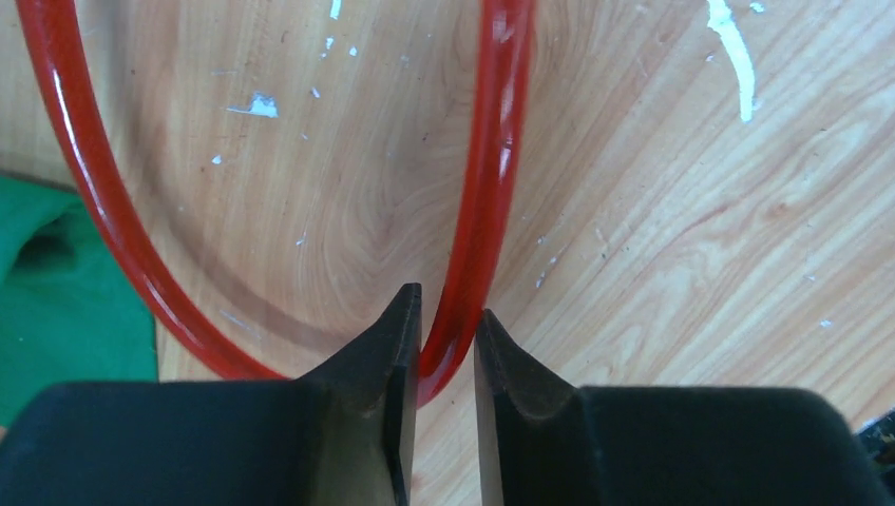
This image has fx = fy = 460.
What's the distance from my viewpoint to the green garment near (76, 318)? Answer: roughly 8.0 inches
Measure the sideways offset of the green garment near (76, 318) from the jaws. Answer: left by 6.7 inches
